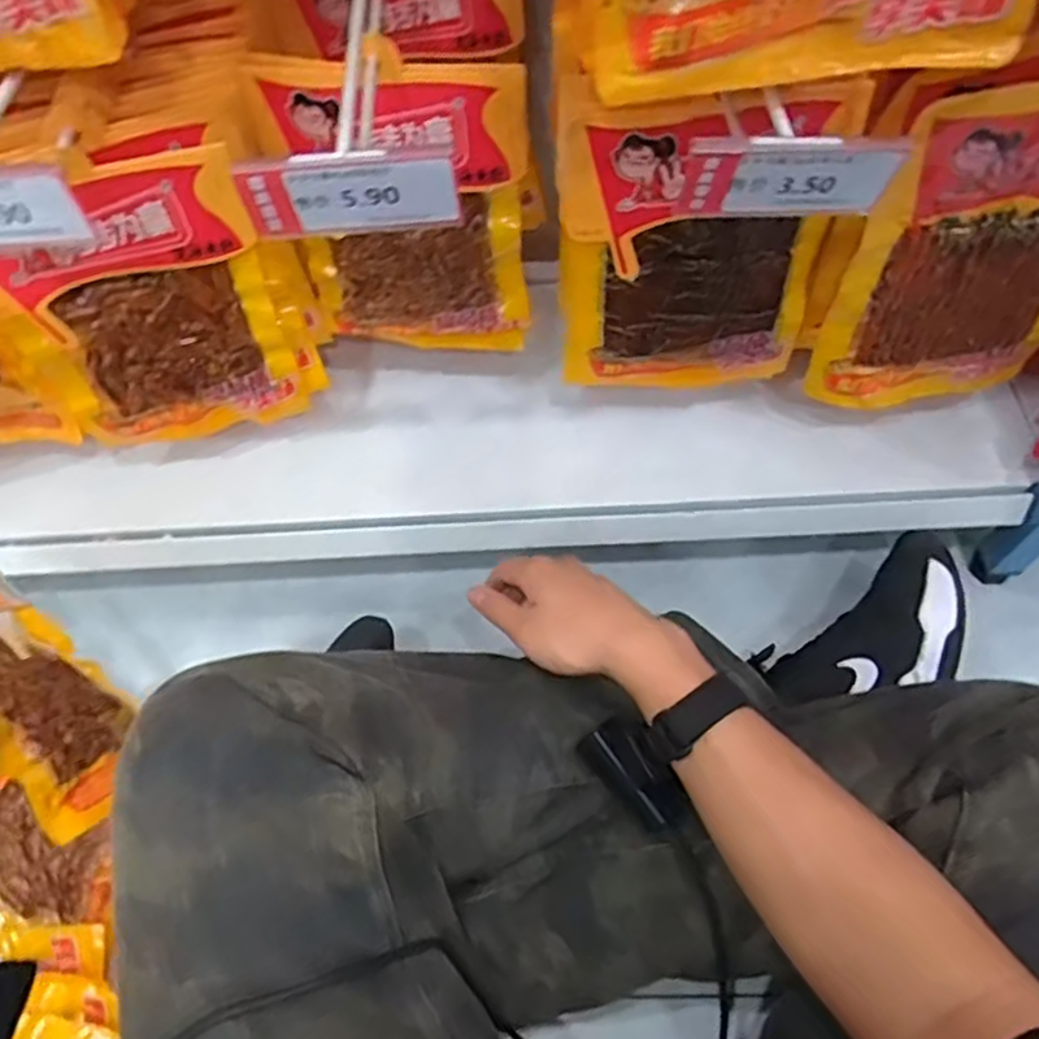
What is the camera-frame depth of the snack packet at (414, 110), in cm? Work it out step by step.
Edges: (384, 39), (384, 340)
True span across the view ≈ 21.3 cm
Span in pixels = 340 − 39 = 301 px
Focal length ≈ 780 px
Depth = focal length × true span ÷ span in pixels = 780 × 21.3 ÷ 301 = 55.2 cm
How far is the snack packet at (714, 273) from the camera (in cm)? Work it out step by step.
Edges: (557, 111), (869, 111)
True span across the view ≈ 21.6 cm
Span in pixels = 869 − 557 = 312 px
Depth = focal length × true span ÷ span in pixels = 780 × 21.6 ÷ 312 = 54.0 cm
